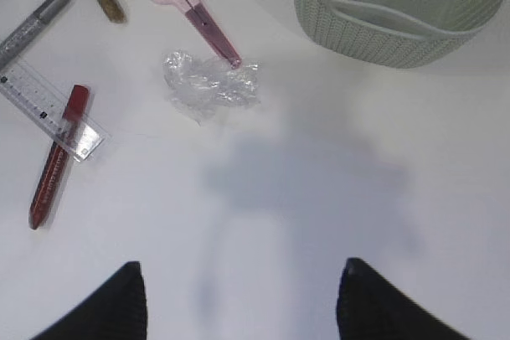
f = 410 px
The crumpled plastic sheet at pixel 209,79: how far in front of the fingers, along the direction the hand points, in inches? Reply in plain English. The remaining forward travel before the fingers are even with the crumpled plastic sheet at pixel 209,79 is 11.1 in.
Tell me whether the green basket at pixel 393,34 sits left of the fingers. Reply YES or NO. NO
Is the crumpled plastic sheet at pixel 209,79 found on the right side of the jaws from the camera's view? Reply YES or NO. NO
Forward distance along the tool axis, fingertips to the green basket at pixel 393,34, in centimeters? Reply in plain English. The approach-axis offset between the TCP and the green basket at pixel 393,34 is 21.2 cm.
